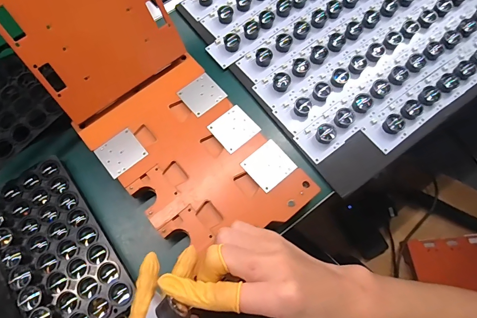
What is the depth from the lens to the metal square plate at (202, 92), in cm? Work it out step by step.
Edges: (186, 106), (217, 84)
Physical span across the view ≈ 4.6 cm
Apparent span = √((217 - 186)² + (106 - 84)²) = 38 px
Focal length ≈ 320 px
Distance = focal length × physical span / apparent span = 320 × 4.6 / 38 = 38.7 cm
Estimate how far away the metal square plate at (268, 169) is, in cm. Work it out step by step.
Edges: (252, 179), (284, 152)
Physical span across the view ≈ 4.7 cm
Apparent span = √((284 - 252)² + (179 - 152)²) = 42 px
Distance = focal length × physical span / apparent span = 320 × 4.7 / 42 = 35.8 cm
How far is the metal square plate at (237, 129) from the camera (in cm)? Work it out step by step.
Edges: (218, 141), (249, 116)
Physical span across the view ≈ 4.6 cm
Apparent span = √((249 - 218)² + (141 - 116)²) = 40 px
Distance = focal length × physical span / apparent span = 320 × 4.6 / 40 = 36.8 cm
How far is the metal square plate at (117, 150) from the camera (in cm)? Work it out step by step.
Edges: (103, 166), (138, 140)
Physical span across the view ≈ 5.0 cm
Apparent span = √((138 - 103)² + (166 - 140)²) = 44 px
Distance = focal length × physical span / apparent span = 320 × 5.0 / 44 = 36.4 cm
